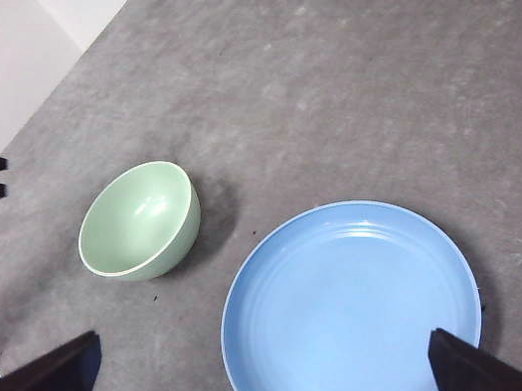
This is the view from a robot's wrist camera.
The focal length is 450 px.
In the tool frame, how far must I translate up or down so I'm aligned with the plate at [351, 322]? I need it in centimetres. Move the gripper 11.8 centimetres down.
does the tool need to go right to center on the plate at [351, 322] yes
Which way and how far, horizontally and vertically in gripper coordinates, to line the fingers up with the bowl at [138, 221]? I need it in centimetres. Move the gripper 14.2 centimetres left and 9.5 centimetres down.
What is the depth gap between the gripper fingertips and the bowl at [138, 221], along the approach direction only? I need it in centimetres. Estimated 37.3 centimetres.
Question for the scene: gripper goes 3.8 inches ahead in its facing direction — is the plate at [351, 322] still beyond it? yes
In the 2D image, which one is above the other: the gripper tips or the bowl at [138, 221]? In the 2D image, the bowl at [138, 221] is above the gripper tips.
